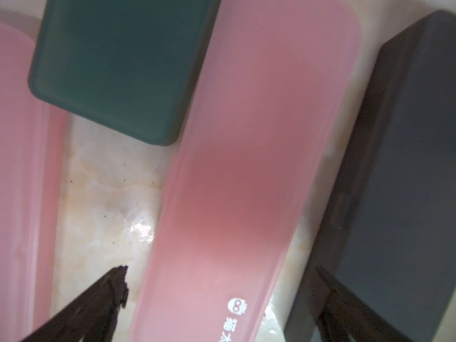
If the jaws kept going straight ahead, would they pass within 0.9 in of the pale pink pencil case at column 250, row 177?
No
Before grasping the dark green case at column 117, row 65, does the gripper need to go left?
Yes
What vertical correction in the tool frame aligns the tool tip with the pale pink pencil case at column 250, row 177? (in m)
Move 0.033 m up.
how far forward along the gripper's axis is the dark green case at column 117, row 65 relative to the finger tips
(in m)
The dark green case at column 117, row 65: 0.040 m.
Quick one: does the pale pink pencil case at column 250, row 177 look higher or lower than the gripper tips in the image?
The pale pink pencil case at column 250, row 177 is higher in the image.
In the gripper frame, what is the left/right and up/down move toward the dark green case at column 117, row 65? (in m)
Move 0.047 m left and 0.088 m up.
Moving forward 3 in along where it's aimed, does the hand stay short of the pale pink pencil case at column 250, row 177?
No
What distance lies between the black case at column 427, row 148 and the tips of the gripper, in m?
Around 0.123 m, I'd say.
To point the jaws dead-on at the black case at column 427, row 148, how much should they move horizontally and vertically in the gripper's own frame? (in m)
The gripper should go 0.107 m right and 0.053 m up.
